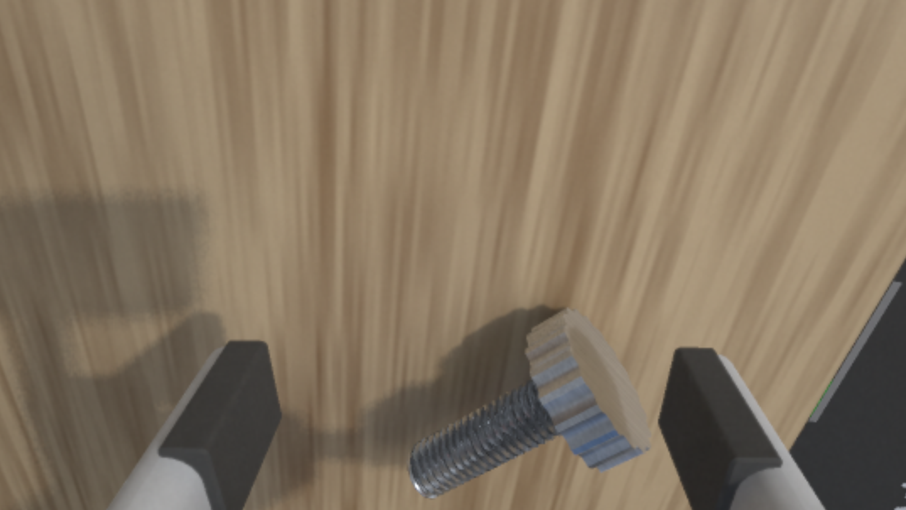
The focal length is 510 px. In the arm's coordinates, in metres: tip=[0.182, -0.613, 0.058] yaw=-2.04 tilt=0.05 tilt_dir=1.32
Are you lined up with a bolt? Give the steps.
Bolt: at (520, 423)
Where the gripper would land: (477, 271)
Offset right in the image ~ 0.013 m
Offset up in the image ~ -0.029 m
Image right, in the arm's axes = (cos(yaw), sin(yaw)) = (cos(-2.04), sin(-2.04)) = (-0.452, -0.892)
Image up, in the arm's axes = (-sin(yaw), cos(yaw)) = (0.892, -0.452)
Move = offset right * image right + offset up * image up = 0.013 * (-0.452, -0.892) + (-0.029) * (0.892, -0.452) = (-0.032, 0.002) m
Goal = tip + move = (0.182, -0.613) + (-0.032, 0.002) = (0.150, -0.611) m
Distance to move = sqrt((-0.032)**2 + 0.002**2) = 0.032 m
Lined up (within 0.02 m)? 0.032 >= 0.02, so no
